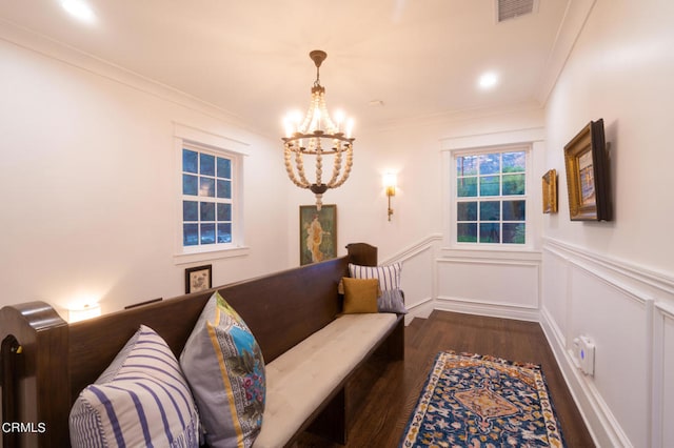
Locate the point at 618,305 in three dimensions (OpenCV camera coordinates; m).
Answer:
(1.34, 0.39, 1.46)

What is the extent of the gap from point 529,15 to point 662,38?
1.29 m

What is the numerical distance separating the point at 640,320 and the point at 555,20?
2.06m

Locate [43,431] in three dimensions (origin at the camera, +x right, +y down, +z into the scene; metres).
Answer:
(-0.85, 0.60, 0.88)

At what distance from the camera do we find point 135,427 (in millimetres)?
840

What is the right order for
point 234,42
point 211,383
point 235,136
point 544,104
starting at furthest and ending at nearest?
point 235,136 → point 544,104 → point 234,42 → point 211,383

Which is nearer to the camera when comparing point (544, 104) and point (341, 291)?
point (341, 291)

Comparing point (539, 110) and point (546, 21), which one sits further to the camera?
point (539, 110)

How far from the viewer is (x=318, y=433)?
5.84ft

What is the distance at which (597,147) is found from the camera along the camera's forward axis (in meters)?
1.57

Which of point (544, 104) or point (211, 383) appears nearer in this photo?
point (211, 383)

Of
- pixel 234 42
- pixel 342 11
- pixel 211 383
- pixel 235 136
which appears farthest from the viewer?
pixel 235 136

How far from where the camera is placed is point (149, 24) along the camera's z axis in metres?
2.20

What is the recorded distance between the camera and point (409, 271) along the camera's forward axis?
4227 mm

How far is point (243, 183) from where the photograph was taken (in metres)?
4.21

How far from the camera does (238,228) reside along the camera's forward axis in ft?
13.9

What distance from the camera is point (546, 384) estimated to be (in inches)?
89.0

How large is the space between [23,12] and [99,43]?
43 cm

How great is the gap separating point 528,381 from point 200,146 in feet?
13.2

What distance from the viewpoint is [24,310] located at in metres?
0.93

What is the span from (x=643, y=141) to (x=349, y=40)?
75.3 inches

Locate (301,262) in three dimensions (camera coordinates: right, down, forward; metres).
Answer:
(-0.58, 0.63, 5.04)

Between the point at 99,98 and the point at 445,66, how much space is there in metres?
3.09
